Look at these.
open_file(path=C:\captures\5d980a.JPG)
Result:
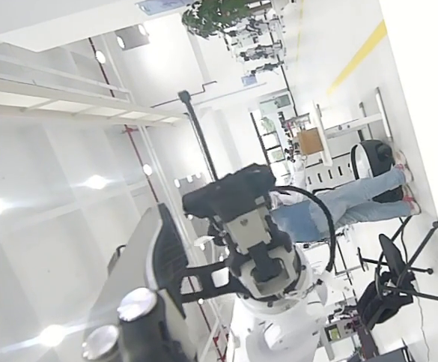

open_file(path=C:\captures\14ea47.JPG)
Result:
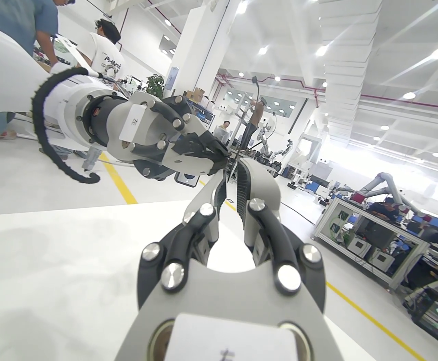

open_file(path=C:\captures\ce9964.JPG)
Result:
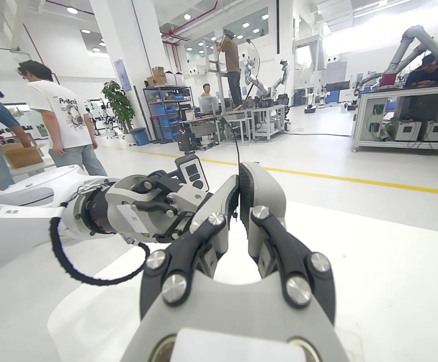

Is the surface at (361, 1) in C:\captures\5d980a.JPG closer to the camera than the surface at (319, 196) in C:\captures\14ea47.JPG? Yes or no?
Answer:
yes
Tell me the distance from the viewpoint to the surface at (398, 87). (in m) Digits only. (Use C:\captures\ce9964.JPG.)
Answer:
2.06
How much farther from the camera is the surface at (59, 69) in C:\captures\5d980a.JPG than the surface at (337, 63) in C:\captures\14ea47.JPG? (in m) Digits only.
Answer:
2.81
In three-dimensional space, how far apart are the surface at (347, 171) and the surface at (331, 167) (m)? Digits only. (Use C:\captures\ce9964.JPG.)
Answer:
0.23
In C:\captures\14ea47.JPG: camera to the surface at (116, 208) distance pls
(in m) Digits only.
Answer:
0.48
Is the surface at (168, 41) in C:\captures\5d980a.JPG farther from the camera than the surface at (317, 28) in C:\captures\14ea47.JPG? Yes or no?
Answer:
yes
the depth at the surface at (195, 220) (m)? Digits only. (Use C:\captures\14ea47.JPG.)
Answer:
0.08
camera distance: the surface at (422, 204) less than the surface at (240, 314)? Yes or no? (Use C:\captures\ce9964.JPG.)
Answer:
no
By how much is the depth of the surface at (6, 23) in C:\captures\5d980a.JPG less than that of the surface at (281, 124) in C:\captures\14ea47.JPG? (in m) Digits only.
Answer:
1.43
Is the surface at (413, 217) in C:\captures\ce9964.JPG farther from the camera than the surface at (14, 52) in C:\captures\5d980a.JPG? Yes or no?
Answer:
no
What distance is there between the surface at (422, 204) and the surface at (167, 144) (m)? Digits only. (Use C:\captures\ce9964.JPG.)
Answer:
5.14
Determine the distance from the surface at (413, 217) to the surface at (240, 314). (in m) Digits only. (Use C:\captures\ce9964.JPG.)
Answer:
1.99
